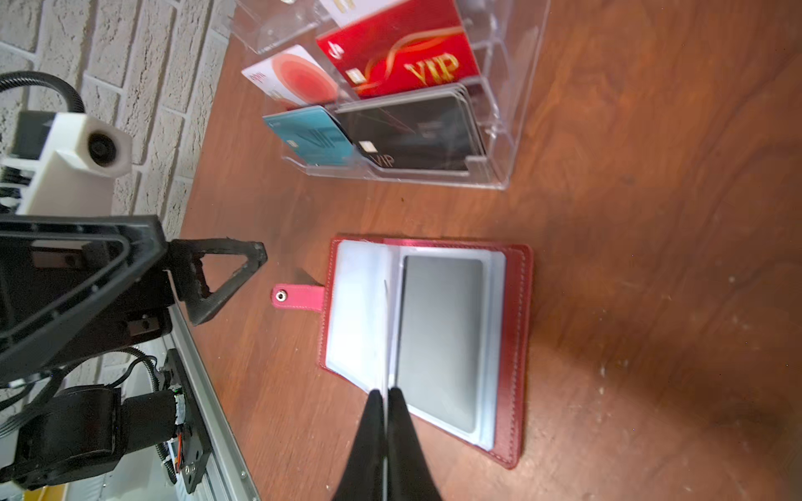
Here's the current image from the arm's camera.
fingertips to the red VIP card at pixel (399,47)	0.010 meters right; 0.107 meters up; 0.109 meters forward
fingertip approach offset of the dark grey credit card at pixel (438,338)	0.062 meters
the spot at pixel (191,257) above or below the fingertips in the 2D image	above
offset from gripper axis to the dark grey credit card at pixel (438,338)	0.033 meters right; 0.033 meters down
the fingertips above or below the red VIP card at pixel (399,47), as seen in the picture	below
